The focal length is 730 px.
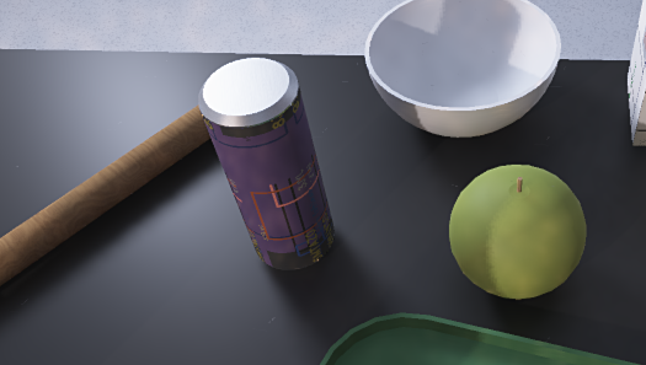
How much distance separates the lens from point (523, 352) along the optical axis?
1.315 ft

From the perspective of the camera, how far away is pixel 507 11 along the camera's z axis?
543mm

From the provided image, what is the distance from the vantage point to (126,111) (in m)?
0.602

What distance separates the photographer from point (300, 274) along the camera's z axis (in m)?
0.467

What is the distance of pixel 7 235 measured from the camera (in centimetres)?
49.6

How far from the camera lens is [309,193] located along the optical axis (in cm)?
42.6
